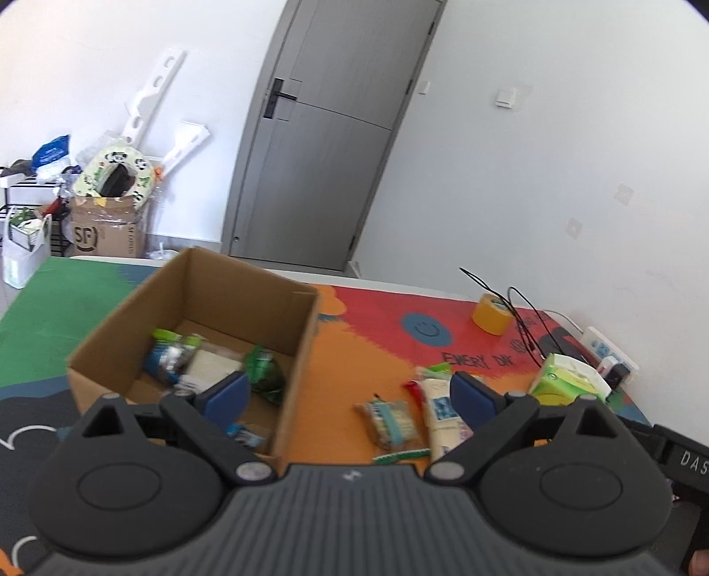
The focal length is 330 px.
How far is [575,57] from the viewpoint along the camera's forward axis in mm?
717

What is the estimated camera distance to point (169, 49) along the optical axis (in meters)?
1.148

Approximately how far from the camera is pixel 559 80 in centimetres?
80.4

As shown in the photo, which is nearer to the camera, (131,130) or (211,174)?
(131,130)

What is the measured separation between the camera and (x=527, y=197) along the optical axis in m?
0.984

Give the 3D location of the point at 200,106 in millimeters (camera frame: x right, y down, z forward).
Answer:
(-800, -1015, 1412)

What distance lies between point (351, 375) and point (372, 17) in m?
1.951

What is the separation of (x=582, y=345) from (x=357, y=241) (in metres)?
1.660

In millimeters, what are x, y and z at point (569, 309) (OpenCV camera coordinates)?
(643, 37, 819)

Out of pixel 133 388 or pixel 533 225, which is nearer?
pixel 133 388

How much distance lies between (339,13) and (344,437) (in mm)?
1977

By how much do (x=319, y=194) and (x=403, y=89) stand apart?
2.786 ft

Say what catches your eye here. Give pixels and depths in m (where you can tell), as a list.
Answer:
- long white pack (443, 412)
- yellow tape roll (492, 313): 0.607 m
- small teal-striped pack (392, 421): 0.325 m
- open cardboard box (284, 310): 0.351 m
- grey door (333, 155): 1.827 m
- green tissue box (563, 381): 0.413 m

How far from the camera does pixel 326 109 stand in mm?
1652

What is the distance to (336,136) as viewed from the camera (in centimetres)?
176.3

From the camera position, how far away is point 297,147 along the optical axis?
1.734m

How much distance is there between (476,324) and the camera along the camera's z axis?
628mm
